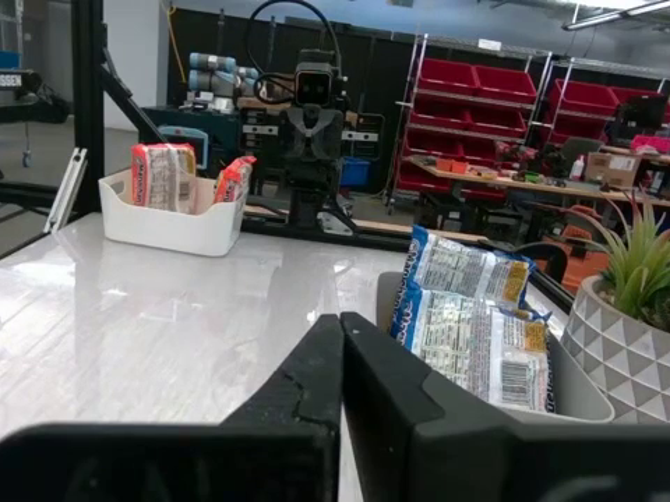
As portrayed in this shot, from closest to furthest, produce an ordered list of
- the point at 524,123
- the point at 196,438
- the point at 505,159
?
the point at 196,438
the point at 505,159
the point at 524,123

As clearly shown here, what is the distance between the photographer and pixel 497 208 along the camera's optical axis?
3078 millimetres

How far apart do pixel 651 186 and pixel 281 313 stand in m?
3.779

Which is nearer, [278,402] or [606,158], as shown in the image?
[278,402]

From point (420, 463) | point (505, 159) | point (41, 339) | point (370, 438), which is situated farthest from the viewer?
point (505, 159)

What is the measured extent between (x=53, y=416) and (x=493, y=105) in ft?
14.051

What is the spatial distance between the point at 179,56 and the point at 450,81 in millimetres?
2516

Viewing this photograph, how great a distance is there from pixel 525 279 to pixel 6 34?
15.207 ft

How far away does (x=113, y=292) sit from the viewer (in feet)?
1.554

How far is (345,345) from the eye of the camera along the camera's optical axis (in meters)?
0.088

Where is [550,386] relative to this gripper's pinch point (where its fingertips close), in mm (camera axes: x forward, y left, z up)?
(232, -155, -80)

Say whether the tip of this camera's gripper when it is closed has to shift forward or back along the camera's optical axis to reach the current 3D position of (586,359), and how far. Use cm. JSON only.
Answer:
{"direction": "forward", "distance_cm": 21.9}

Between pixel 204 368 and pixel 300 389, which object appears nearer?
pixel 300 389

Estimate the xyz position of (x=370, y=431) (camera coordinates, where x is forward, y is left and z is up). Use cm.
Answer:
(7.8, -0.6, -3.1)

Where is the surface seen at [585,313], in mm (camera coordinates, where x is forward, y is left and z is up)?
(339, -178, -45)

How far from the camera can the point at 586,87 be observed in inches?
173.60

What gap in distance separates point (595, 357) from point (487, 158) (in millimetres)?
3815

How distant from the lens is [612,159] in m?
3.343

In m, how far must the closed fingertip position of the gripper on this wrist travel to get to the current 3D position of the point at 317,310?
0.417

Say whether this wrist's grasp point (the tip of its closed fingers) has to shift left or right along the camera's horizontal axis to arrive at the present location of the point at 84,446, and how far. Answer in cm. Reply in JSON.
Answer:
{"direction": "left", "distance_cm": 2.0}

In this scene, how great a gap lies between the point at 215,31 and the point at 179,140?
206.8 cm

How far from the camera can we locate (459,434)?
49 millimetres

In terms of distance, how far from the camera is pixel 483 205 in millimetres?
3115

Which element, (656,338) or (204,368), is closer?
(656,338)

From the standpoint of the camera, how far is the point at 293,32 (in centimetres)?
428.3

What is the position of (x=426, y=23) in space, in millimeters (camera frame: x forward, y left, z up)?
(4438, -865, 2193)

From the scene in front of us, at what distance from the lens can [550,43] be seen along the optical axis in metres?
4.551
